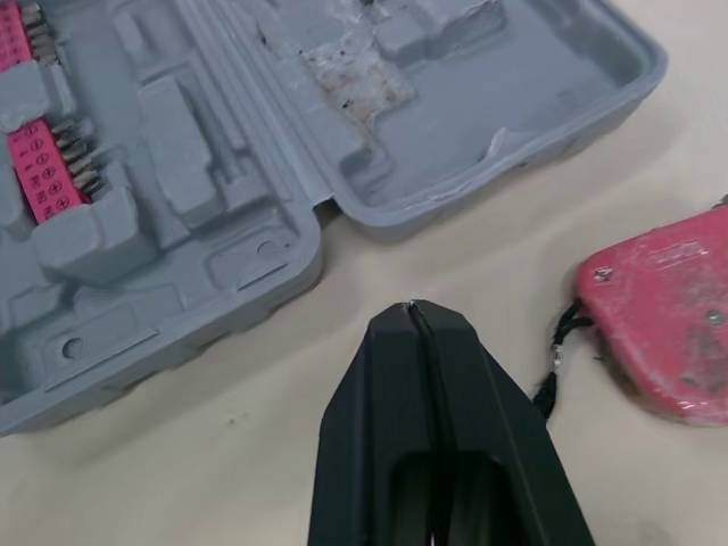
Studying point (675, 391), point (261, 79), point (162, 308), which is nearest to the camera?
point (675, 391)

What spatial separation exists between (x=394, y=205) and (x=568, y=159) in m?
0.074

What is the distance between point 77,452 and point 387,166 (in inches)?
5.34

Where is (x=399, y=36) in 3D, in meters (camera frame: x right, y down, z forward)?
(0.013, -0.093, 0.173)

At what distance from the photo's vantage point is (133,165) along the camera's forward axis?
16.8cm

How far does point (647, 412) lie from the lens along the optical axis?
12.8cm

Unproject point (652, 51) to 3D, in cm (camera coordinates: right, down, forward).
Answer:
(9.6, -7.5, 14.8)

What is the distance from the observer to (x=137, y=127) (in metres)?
0.175

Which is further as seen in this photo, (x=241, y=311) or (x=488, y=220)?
(x=488, y=220)

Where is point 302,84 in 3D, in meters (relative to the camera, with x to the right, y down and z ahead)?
(-0.024, -0.070, 0.163)

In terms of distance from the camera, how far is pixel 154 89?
0.170 metres

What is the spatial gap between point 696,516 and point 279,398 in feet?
0.393

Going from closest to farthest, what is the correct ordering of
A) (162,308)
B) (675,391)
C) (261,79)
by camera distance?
(675,391), (162,308), (261,79)

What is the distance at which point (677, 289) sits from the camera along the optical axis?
130 millimetres

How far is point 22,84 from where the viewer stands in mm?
176

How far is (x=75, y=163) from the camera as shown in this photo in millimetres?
167

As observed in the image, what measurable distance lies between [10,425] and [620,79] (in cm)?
22.5

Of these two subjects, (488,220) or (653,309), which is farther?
(488,220)

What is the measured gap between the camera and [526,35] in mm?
177

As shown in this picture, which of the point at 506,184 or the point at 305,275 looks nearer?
the point at 305,275

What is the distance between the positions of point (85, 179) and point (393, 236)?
0.115 m

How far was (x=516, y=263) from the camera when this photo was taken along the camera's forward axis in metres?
0.149

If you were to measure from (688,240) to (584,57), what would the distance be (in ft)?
0.274
